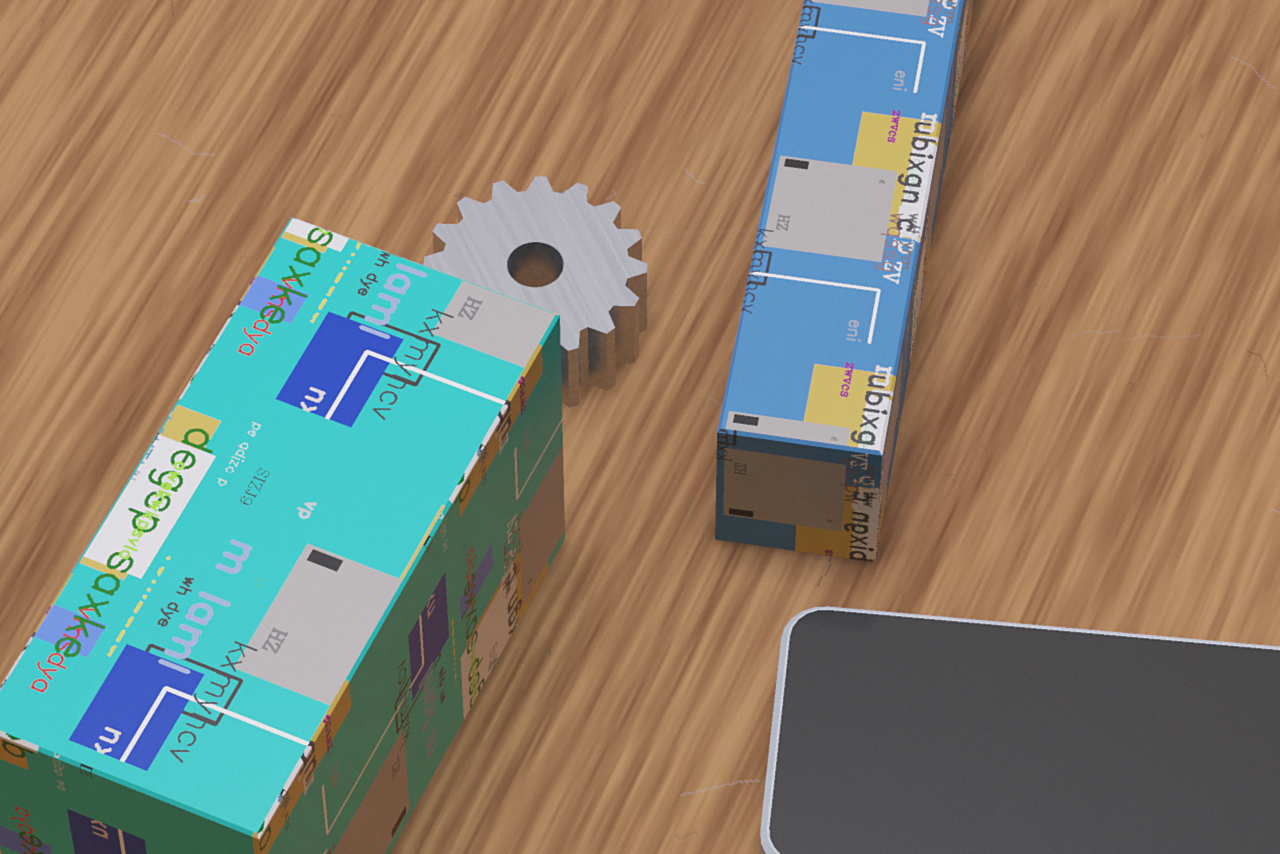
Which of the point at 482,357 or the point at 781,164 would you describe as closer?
the point at 482,357

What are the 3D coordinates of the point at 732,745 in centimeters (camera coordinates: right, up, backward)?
(2.2, -7.5, -121.8)

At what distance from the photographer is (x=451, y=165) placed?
1318 mm

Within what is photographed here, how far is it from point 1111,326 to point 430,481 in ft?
0.713

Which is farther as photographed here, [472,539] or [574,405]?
[574,405]

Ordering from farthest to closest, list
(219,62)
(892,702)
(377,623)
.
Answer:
(219,62)
(892,702)
(377,623)

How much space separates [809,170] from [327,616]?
19.8 centimetres

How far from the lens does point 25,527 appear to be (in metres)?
1.254

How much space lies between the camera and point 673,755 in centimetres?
121.7

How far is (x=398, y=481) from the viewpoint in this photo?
1150 mm

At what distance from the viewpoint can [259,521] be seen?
1.144m

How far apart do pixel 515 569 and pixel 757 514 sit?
6.2 cm

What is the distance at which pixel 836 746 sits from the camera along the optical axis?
1.209 m

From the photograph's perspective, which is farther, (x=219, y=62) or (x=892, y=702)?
(x=219, y=62)

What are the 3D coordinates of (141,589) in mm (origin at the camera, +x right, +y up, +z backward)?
(-109, -35, -1134)

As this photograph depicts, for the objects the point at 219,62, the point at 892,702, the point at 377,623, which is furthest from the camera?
the point at 219,62

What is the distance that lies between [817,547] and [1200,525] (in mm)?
93

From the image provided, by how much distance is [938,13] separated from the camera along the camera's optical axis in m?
1.287

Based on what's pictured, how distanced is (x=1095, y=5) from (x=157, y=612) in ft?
1.136

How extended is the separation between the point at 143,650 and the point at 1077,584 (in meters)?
0.244

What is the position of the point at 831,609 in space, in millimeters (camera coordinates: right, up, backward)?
(45, -43, -1231)

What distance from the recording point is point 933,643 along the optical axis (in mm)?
1225

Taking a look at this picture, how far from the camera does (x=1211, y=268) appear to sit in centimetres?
129.9
